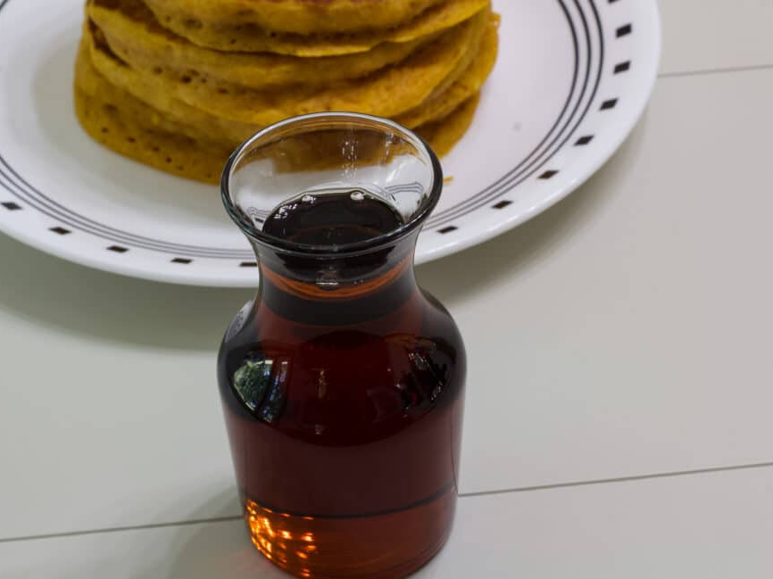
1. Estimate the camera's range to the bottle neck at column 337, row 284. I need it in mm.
398 millimetres
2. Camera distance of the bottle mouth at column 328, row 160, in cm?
43 centimetres
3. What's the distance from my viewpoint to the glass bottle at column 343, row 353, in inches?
16 inches
